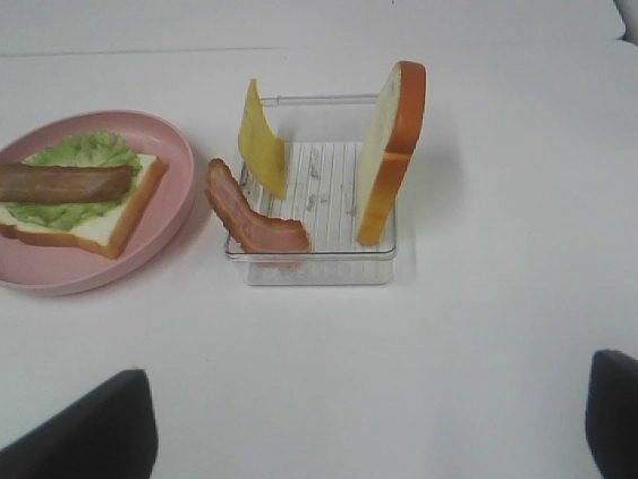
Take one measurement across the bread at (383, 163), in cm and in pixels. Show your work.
True size ≈ 14.7 cm
Edges: (358, 241), (416, 62)
Size in pixels = √((416 - 358)² + (241 - 62)²) = 188 px
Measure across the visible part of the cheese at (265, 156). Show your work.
True size ≈ 8.5 cm
Edges: (244, 109), (284, 196)
Size in pixels = √((284 - 244)² + (196 - 109)²) = 96 px
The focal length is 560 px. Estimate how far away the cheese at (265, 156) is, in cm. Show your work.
Distance from the camera = focal length × true size / size in pixels = 560 × 8.5 / 96 = 49.6 cm
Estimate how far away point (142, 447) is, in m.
0.111
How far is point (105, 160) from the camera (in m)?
0.528
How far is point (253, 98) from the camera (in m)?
0.508
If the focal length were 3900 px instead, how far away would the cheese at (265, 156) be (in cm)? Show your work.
Distance from the camera = focal length × true size / size in pixels = 3900 × 8.5 / 96 = 345.3 cm
